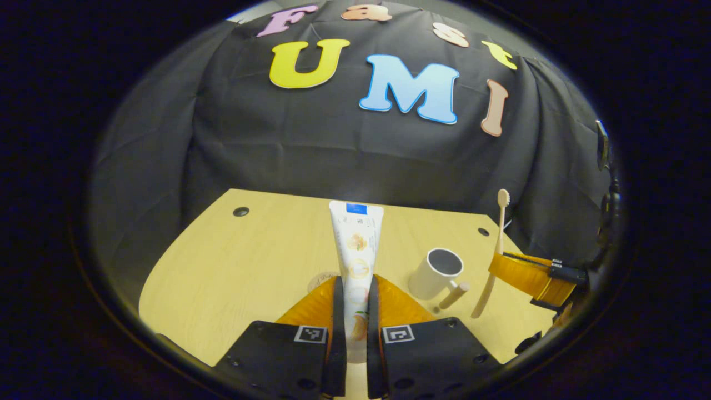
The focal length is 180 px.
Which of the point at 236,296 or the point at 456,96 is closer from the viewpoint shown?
the point at 236,296

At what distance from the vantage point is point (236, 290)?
0.272 meters

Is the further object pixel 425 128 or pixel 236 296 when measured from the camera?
pixel 425 128

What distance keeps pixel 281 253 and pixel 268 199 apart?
322 millimetres

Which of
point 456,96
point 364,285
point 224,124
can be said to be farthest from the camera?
point 224,124

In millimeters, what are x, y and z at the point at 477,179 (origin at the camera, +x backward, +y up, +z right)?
(-742, 145, 621)

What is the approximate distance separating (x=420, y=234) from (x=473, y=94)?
743 millimetres

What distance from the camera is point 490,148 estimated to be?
25.45 inches

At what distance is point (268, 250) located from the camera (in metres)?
0.413

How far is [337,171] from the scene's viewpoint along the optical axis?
0.779 m

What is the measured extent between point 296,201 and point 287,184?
0.693 feet

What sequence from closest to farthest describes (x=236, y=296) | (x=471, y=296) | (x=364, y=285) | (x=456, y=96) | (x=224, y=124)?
(x=364, y=285) < (x=236, y=296) < (x=471, y=296) < (x=456, y=96) < (x=224, y=124)

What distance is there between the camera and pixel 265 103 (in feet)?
1.992

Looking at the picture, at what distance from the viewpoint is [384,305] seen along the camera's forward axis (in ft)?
0.306

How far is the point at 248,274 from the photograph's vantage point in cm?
32.4

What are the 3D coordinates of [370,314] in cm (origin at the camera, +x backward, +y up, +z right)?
(-8.4, -7.1, 0.8)

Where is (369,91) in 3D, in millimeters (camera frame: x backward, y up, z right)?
(-588, 524, 55)

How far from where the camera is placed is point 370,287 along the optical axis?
116 mm

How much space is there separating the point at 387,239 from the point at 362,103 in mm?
602

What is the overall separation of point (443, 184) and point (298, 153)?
0.700 m

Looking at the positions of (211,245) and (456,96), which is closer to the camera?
(211,245)

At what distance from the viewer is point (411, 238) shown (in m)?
0.544

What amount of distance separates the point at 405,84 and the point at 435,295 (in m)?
0.822
